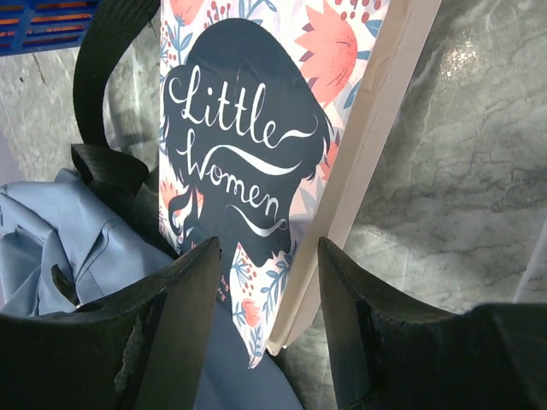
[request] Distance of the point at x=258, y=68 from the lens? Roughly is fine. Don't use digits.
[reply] One hundred thirty-seven millimetres.
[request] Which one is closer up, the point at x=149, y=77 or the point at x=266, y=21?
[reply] The point at x=266, y=21.
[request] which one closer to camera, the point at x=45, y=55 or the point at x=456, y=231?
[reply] The point at x=456, y=231.
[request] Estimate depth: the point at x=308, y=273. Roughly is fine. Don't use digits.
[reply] One hundred fifty-three millimetres.
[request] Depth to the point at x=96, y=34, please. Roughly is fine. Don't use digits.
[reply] Two hundred nineteen millimetres.
